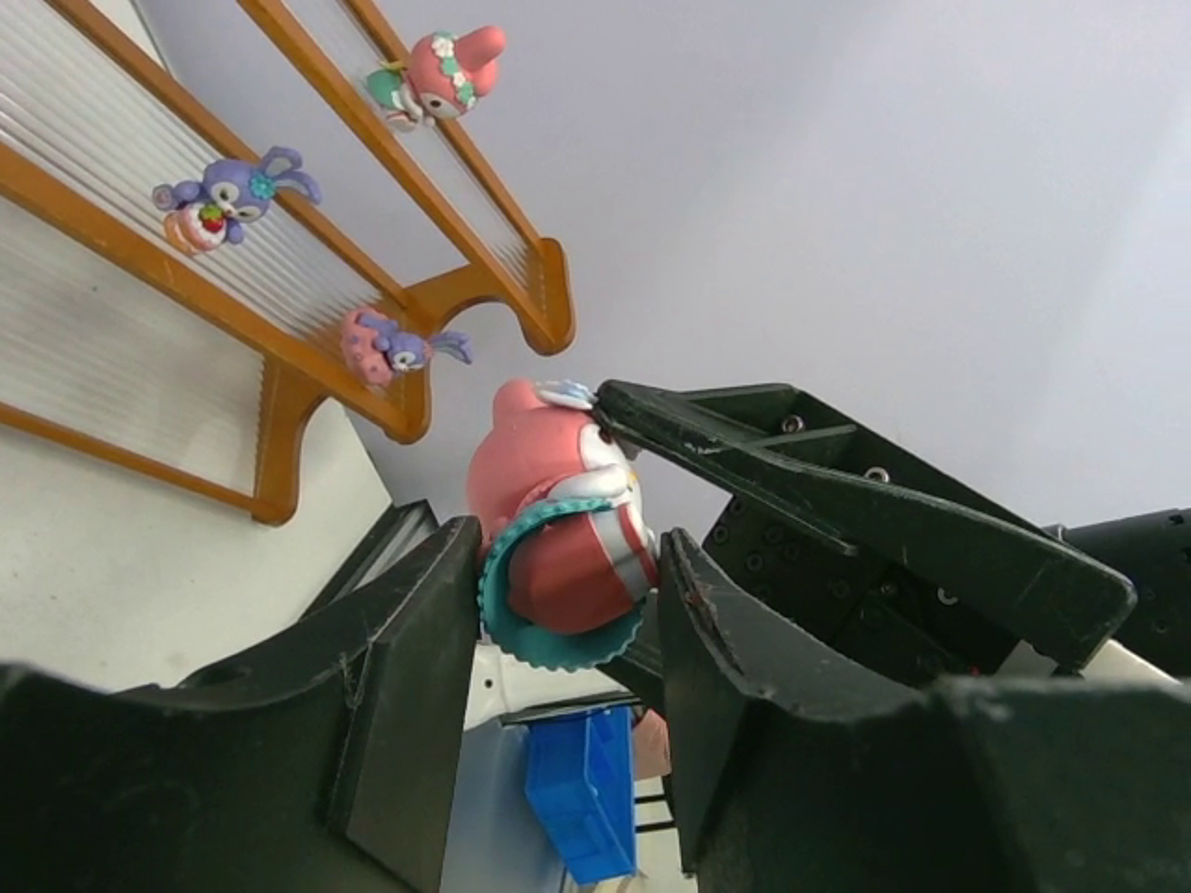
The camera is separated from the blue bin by 38.2 inches.
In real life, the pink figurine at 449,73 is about 3.1 inches long.
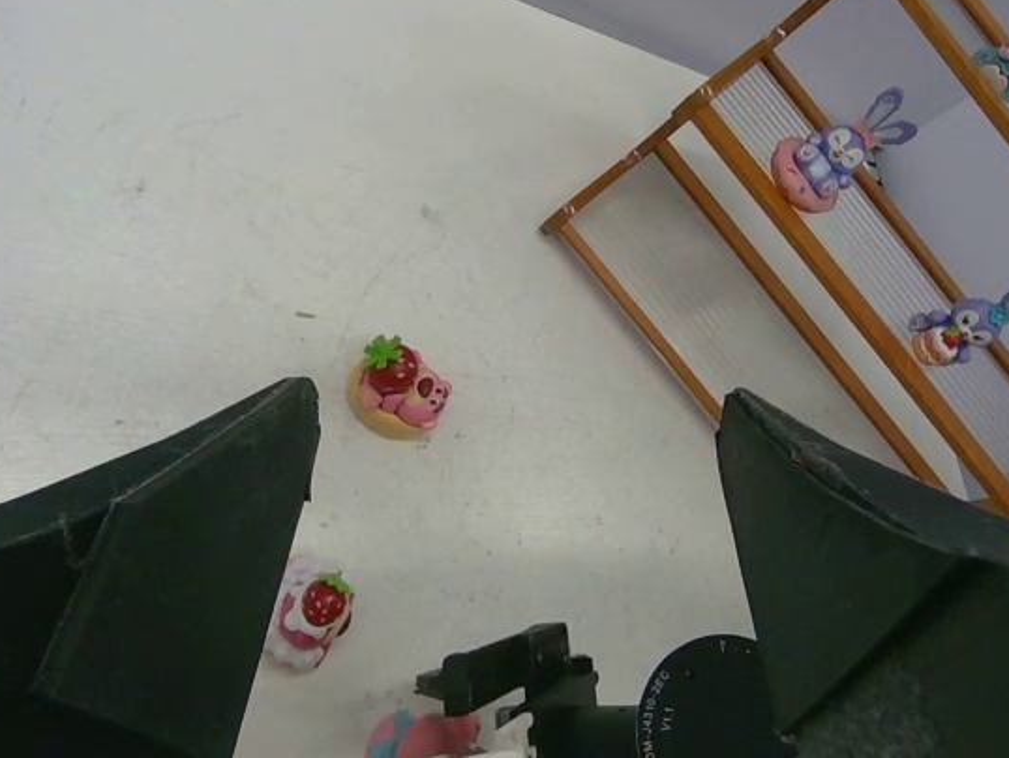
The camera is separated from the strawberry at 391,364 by 17.2 inches.
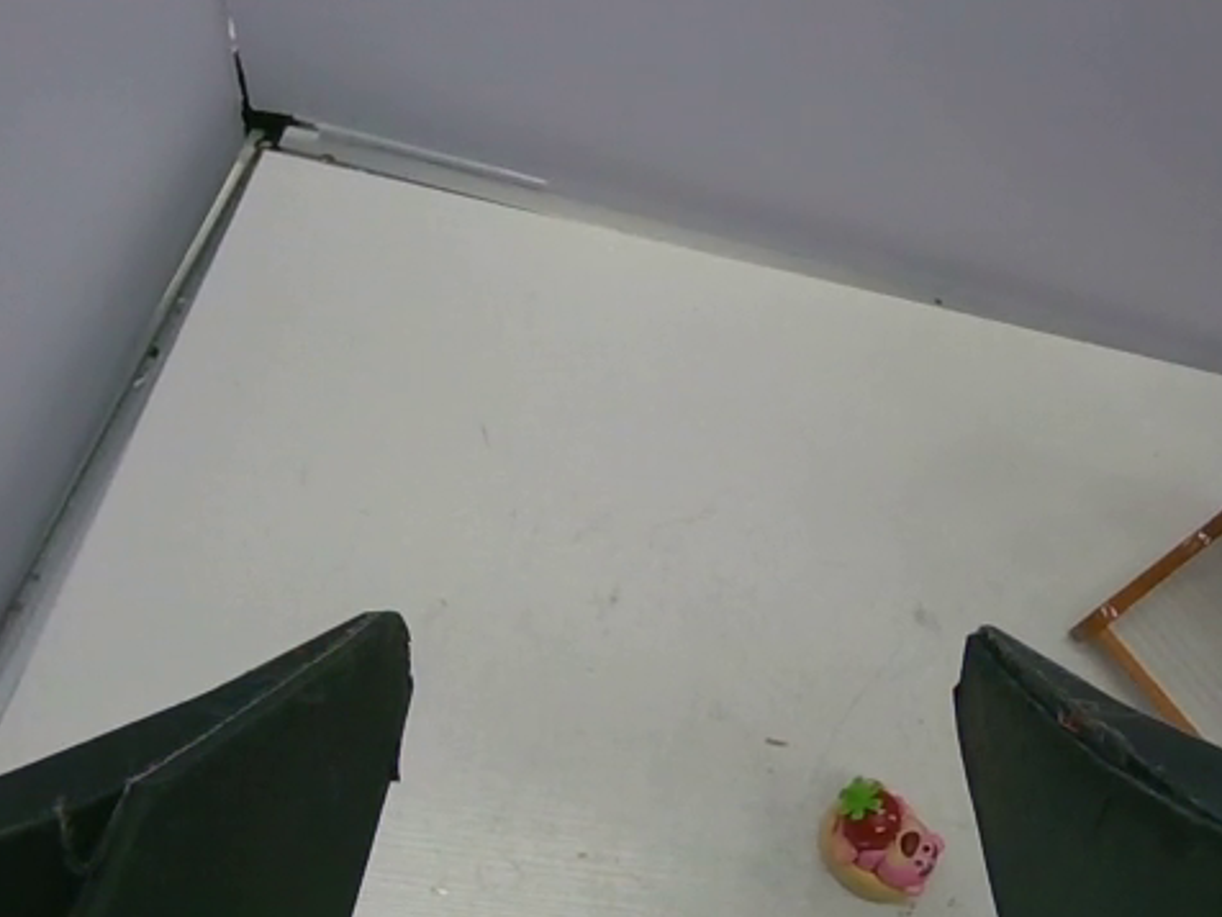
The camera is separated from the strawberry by 20.0 inches.
